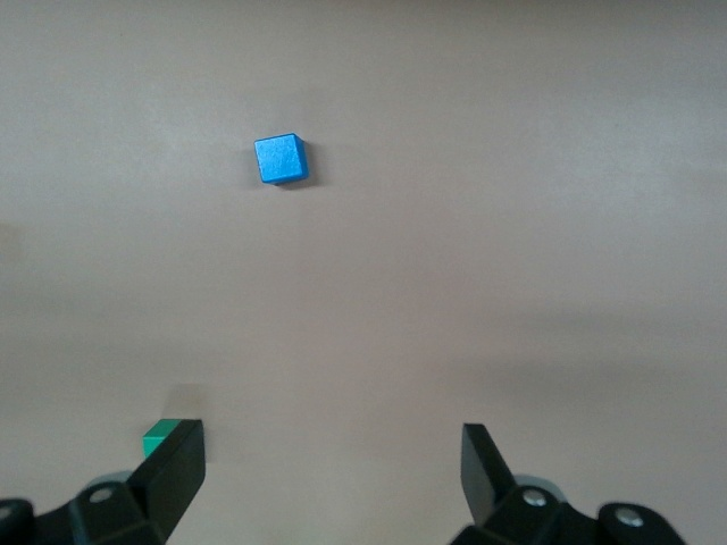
Camera-to-point at 539,361 range? 58 centimetres
What distance separates the point at 74,369 from the camera? 61 centimetres
The point at 458,334 — depth? 58 centimetres
How far into the scene is the point at 102,106, counting from the camera? 55 centimetres
